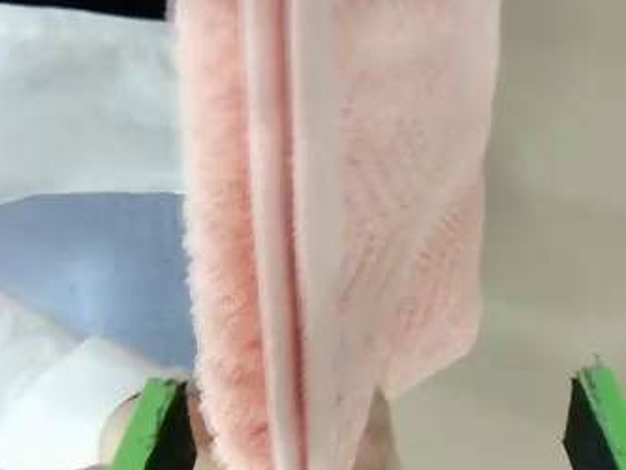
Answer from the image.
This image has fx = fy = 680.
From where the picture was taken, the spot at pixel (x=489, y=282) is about 57.5 centimeters away.
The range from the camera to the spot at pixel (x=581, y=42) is 49.3 centimeters.
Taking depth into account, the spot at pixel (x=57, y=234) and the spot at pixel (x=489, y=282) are 183.5 centimeters apart.
